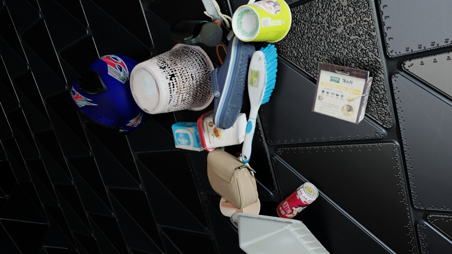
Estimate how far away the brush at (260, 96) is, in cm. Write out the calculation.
Edge pixels: (262, 47), (248, 162)
True size across the line of sight ~ 31.1 cm
Size in the image = sqrt((262 - 248)**2 + (162 - 47)**2) = 116 px
Focal length ~ 320 px
Depth = focal length * true size / size in the image = 320 * 31.1 / 116 = 85.8 cm
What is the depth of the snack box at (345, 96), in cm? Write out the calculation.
Edge pixels: (315, 87), (368, 97)
True size across the line of sight ~ 12.3 cm
Size in the image = sqrt((368 - 315)**2 + (97 - 87)**2) = 54 px
Depth = focal length * true size / size in the image = 320 * 12.3 / 54 = 72.9 cm
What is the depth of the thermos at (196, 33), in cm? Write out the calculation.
Edge pixels: (170, 30), (222, 35)
True size across the line of sight ~ 14.1 cm
Size in the image = sqrt((222 - 170)**2 + (35 - 30)**2) = 52 px
Depth = focal length * true size / size in the image = 320 * 14.1 / 52 = 86.8 cm
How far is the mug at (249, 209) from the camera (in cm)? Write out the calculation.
Edge pixels: (219, 206), (260, 208)
True size across the line of sight ~ 13.2 cm
Size in the image = sqrt((260 - 219)**2 + (208 - 206)**2) = 41 px
Depth = focal length * true size / size in the image = 320 * 13.2 / 41 = 103.0 cm
